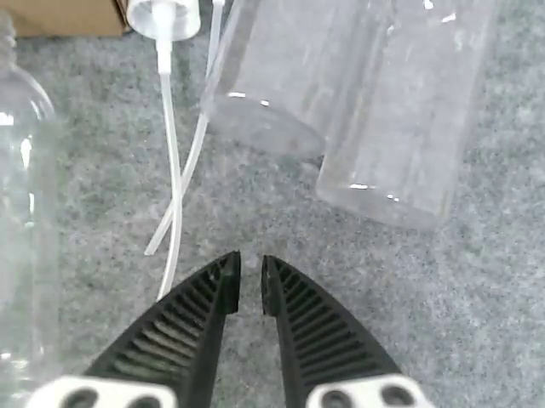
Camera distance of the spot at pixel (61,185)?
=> It's about 13.1 cm away.
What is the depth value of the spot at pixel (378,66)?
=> Close to 15.0 cm.
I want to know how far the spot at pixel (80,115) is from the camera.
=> Approximately 13.3 cm.
